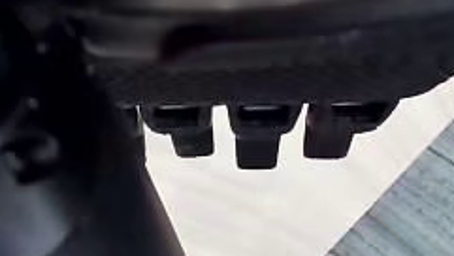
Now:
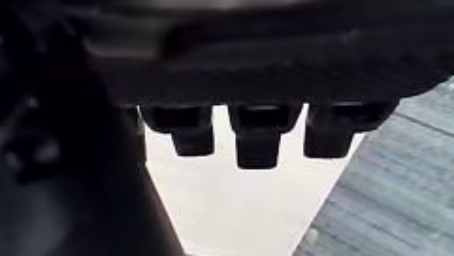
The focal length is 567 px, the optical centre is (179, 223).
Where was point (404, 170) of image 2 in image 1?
[437, 214]
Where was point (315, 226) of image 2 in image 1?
[334, 253]
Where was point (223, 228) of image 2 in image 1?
[247, 243]
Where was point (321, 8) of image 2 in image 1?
on the gripper
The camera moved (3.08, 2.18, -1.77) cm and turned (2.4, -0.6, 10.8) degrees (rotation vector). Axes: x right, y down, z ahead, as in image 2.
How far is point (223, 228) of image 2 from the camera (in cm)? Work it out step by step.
Same point in image 1: (247, 243)
Lens distortion: small
Without the rotation = (247, 243) rotated by (-2.4, 0.6, -10.8) degrees = (258, 253)
Parallax in x = 258 - 223 = 35 px
Pixels from centre = 258 - 179 = 79 px
Depth = (focal length * move right - pixels from centre * move ahead) / parallax = (567 * 3.08 - 79 * (-1.77)) / 35 = (1746.36 - (-139.83)) / 35 = 1886.19 / 35 = 53.9 cm
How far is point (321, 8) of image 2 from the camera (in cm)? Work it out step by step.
Same point in image 1: it moves with the camera, so can't triangulate
Depth by eye: about 5.0 cm
